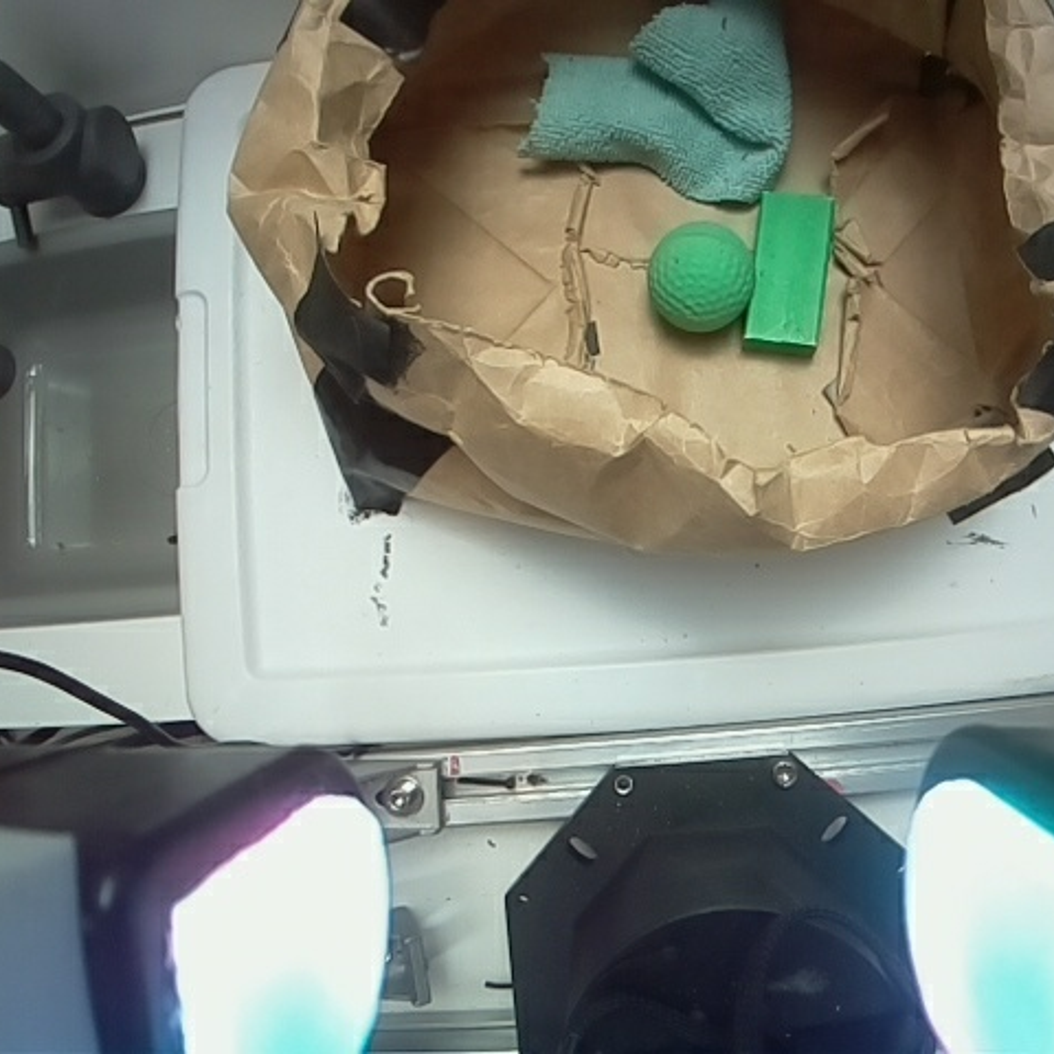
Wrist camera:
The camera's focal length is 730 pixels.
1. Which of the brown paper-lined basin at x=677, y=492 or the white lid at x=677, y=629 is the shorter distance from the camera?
The brown paper-lined basin is the nearer one.
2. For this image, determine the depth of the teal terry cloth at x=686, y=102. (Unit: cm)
27.7cm or so.
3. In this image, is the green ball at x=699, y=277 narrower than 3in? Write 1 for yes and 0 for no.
1
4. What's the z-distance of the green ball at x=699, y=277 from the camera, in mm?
The camera is 261mm from the green ball at x=699, y=277.
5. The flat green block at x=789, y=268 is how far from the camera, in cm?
27.3cm.
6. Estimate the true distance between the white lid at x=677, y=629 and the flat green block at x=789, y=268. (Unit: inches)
Just about 5.7in.
